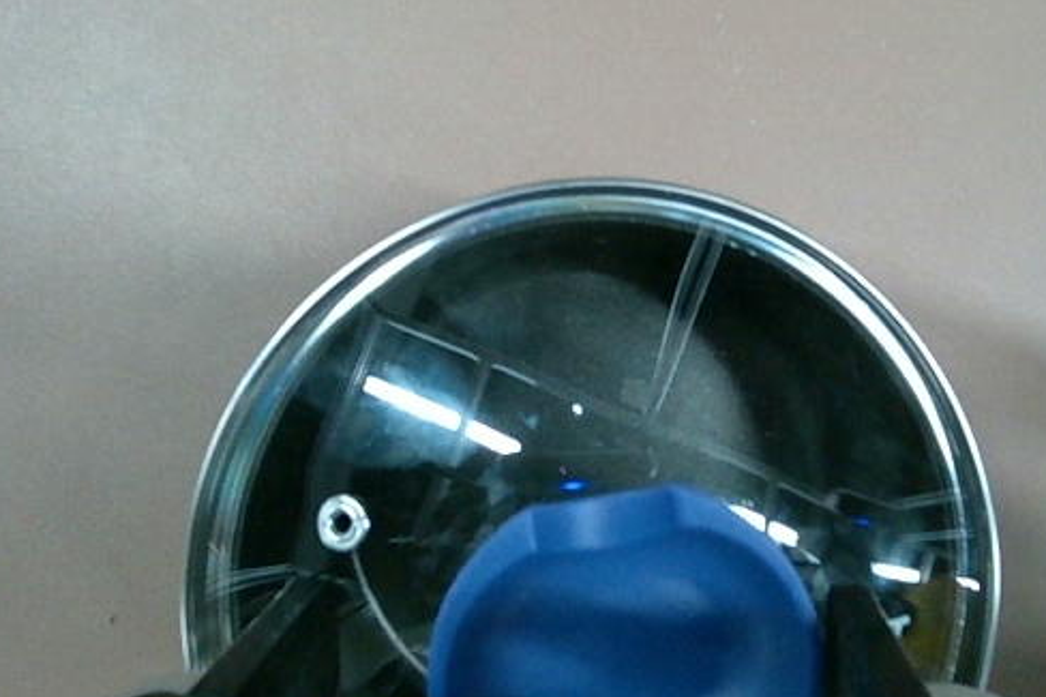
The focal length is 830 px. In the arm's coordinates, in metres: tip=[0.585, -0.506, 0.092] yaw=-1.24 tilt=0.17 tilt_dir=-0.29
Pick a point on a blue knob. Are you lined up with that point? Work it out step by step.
Blue knob: pixel (624, 655)
Spot straight below the gripper: (582, 632)
Offset right in the image ≈ 0.005 m
Offset up in the image ≈ 0.007 m (measured in the arm's xy plane; from this camera angle, the point appears below the landing spot)
Image right, in the arm's axes = (cos(yaw), sin(yaw)) = (cos(-1.24), sin(-1.24)) = (0.325, -0.946)
Image up, in the arm's axes = (-sin(yaw), cos(yaw)) = (0.946, 0.325)
Move = offset right × image right + offset up × image up = 0.005 × (0.325, -0.946) + 0.007 × (0.946, 0.325) = (0.008, -0.002) m
Goal = tip + move = (0.585, -0.506) + (0.008, -0.002) = (0.593, -0.508) m
Distance to move = √(0.008² + (-0.002)²) = 0.008 m
Lined up (within 0.02 m)? 0.008 < 0.02, so yes
